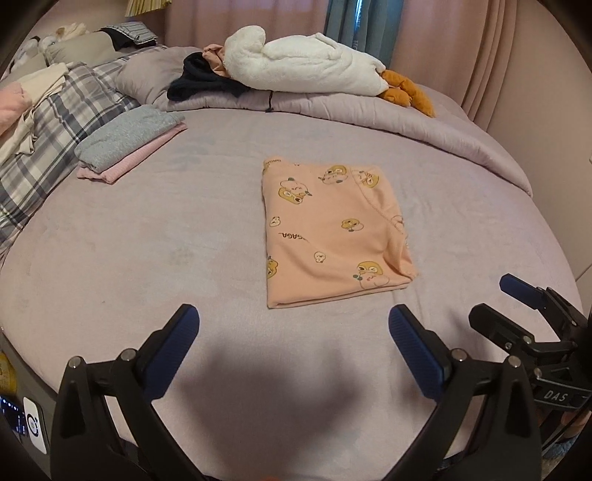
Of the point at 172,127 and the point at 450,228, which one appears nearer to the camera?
the point at 450,228

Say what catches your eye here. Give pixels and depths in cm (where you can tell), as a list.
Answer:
- bed [148,259]: 24.9 cm
- peach printed garment [329,237]: 27.1 cm
- plaid pillow [70,122]
- white plush goose [307,67]: 47.3 cm
- quilt [407,122]: 55.5 cm

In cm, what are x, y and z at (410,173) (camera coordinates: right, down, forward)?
(25.5, -15.6, 45.0)

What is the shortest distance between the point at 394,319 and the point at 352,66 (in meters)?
0.72

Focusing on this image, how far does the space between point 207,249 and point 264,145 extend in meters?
0.29

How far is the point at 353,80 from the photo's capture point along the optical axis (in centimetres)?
54.8

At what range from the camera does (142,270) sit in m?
0.24

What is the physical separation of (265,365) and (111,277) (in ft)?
0.74

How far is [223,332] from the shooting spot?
20.8 cm

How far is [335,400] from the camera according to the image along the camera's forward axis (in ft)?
0.56

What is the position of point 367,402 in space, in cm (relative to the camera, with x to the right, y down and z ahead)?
(6.7, 15.2, 17.1)

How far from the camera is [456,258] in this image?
0.987 feet

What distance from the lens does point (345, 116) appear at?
0.57 metres

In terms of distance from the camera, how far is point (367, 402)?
0.560ft

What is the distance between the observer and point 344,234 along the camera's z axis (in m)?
0.27

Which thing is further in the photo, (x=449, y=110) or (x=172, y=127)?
(x=449, y=110)

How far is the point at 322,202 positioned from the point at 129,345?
0.30 metres

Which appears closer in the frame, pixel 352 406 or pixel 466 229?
pixel 352 406
